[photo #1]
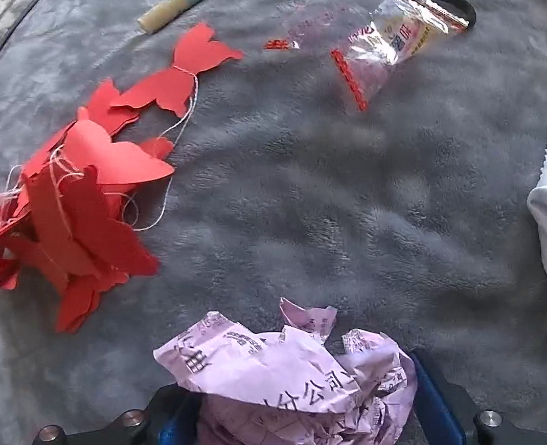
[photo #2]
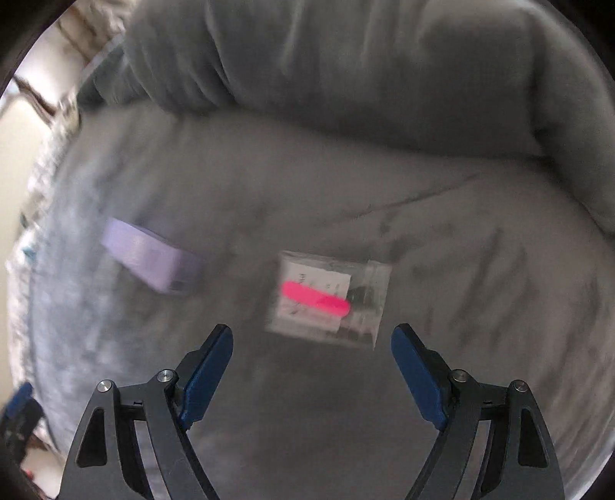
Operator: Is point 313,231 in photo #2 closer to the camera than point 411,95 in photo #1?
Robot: Nope
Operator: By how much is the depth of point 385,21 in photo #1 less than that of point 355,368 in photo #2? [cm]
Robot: 4.3 cm
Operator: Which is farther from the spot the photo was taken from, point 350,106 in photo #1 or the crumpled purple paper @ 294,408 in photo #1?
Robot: Point 350,106 in photo #1
